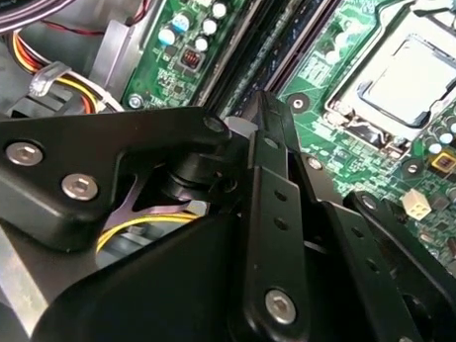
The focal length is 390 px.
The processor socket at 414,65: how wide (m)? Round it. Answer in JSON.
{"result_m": 0.07}
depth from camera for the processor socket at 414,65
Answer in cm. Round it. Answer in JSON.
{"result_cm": 18}
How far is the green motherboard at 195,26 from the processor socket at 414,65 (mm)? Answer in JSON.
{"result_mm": 103}
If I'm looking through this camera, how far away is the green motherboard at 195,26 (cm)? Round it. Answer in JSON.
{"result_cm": 18}
